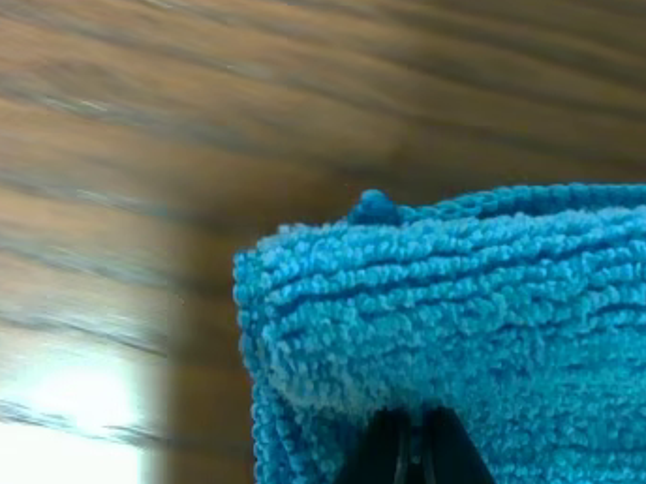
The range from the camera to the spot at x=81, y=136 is 9.4 cm.
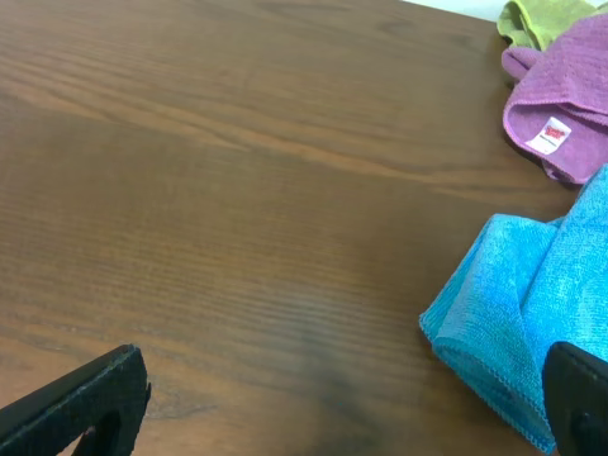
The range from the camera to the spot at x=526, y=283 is 21.7 cm.
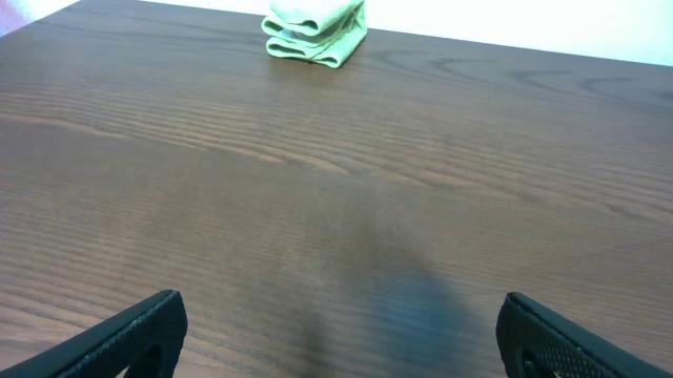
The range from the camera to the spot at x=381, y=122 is 38.0 cm.
